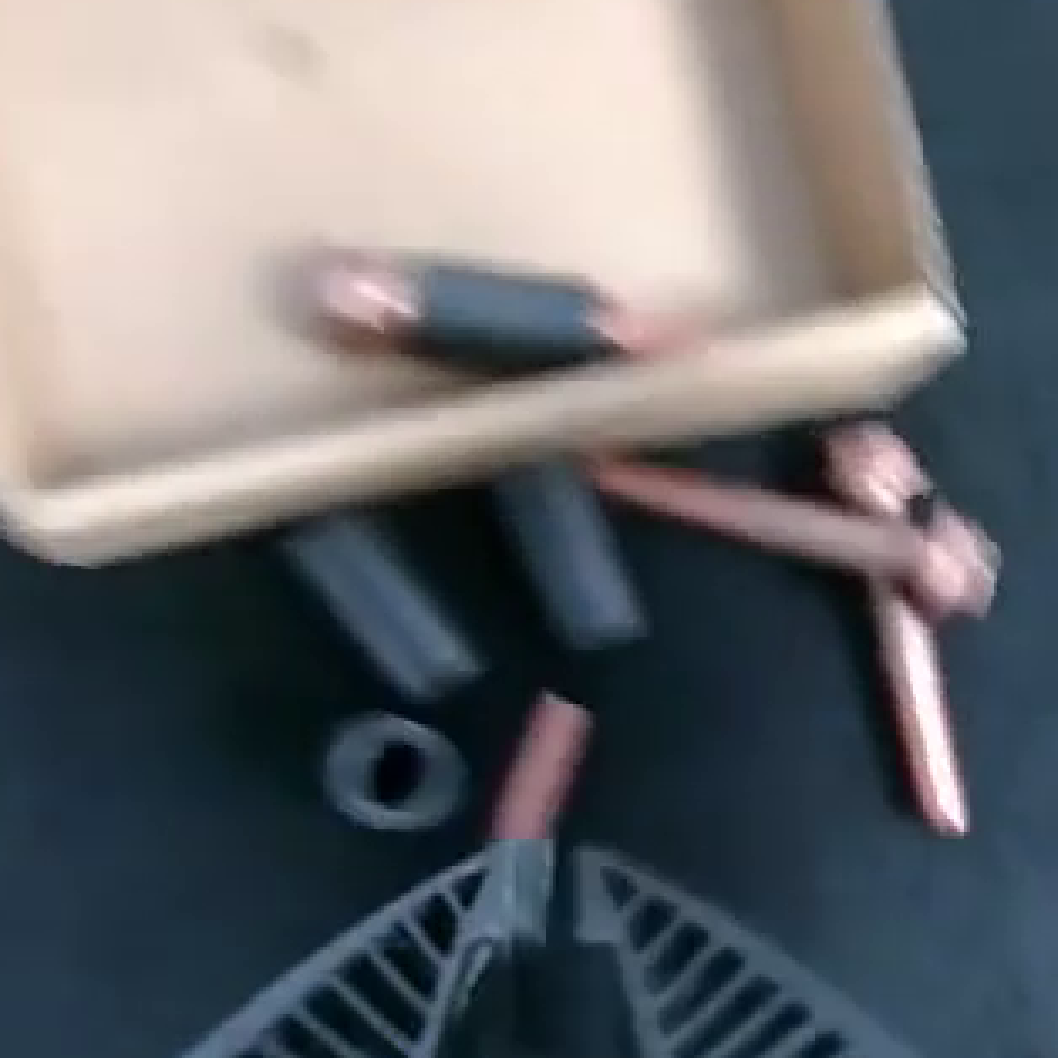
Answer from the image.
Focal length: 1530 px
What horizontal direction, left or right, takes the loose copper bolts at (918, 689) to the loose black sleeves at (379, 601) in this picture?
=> left
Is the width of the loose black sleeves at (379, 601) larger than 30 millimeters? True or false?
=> false
